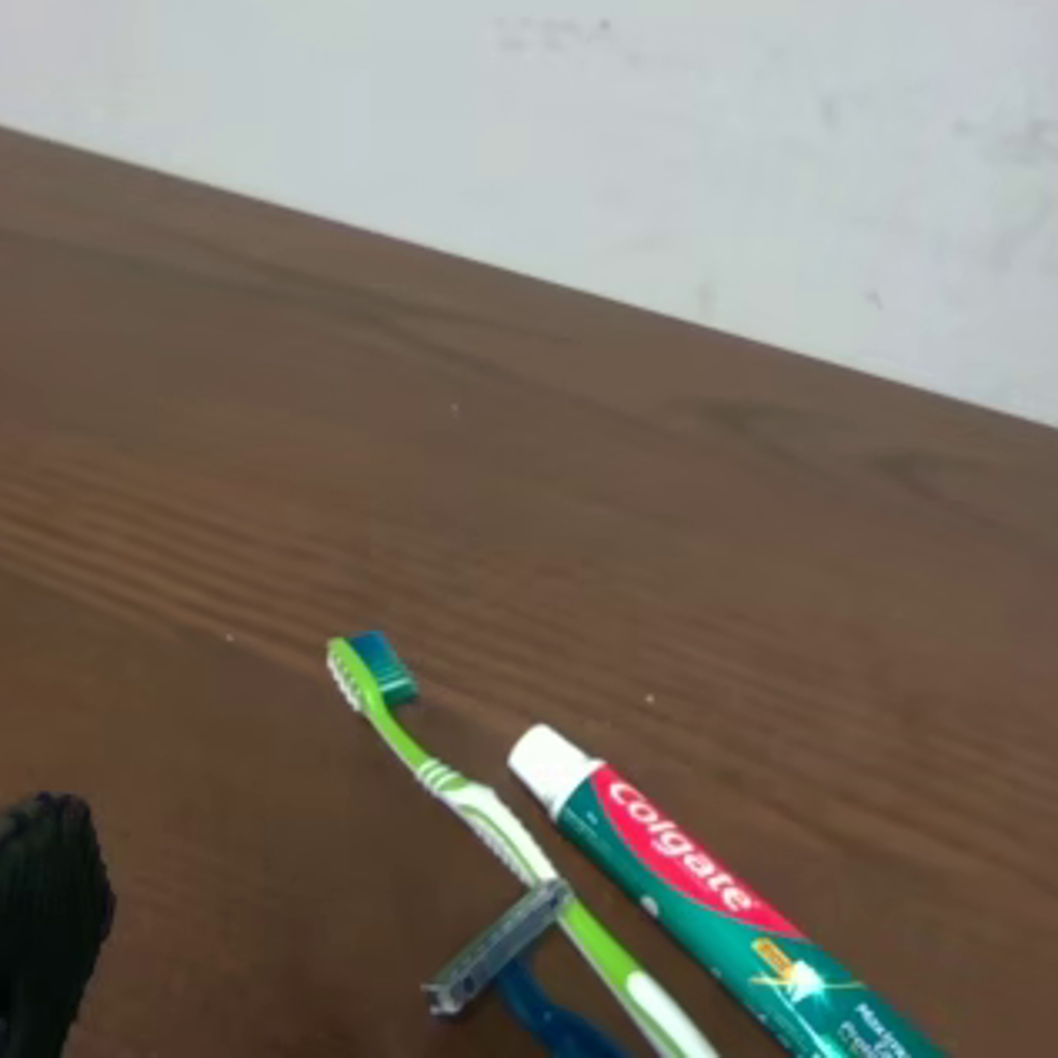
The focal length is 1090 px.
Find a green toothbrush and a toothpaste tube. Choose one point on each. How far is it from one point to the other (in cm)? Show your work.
Green toothbrush: pixel (372, 675), depth ≈ 32.7 cm
Toothpaste tube: pixel (819, 1009), depth ≈ 25.8 cm
Offset across the image ≈ 13.8 cm
Depth offset = 32.7 - 25.8 = 6.9 cm
Straight-line distance = √(offset across the image² + depth offset²) = √(13.8² + 6.9²) = 15.4 cm
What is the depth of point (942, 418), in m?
0.587
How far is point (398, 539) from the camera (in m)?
0.403
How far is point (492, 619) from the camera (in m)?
0.375
